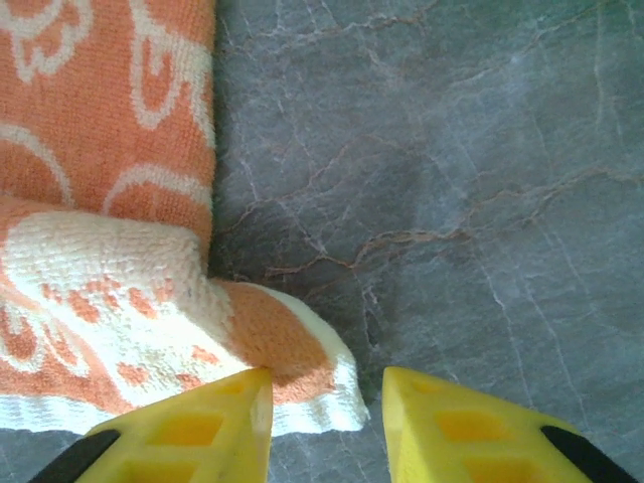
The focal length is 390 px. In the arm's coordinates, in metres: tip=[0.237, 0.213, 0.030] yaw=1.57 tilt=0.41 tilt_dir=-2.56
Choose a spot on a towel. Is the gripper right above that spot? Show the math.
Towel: pixel (117, 322)
Where the gripper would land: (333, 374)
Offset right in the image ≈ -0.055 m
Offset up in the image ≈ 0.012 m
Image right, in the arm's axes = (cos(yaw), sin(yaw)) = (cos(1.57), sin(1.57)) = (0.001, 1.000)
Image up, in the arm's axes = (-sin(yaw), cos(yaw)) = (-1.000, 0.001)
Move = offset right × image right + offset up × image up = -0.055 × (0.001, 1.000) + 0.012 × (-1.000, 0.001) = (-0.012, -0.055) m
Goal = tip + move = (0.237, 0.213) + (-0.012, -0.055) = (0.225, 0.158) m
Distance to move = √((-0.012)² + (-0.055)²) = 0.056 m
Lined up (within 0.02 m)? 0.056 ≥ 0.02, so no
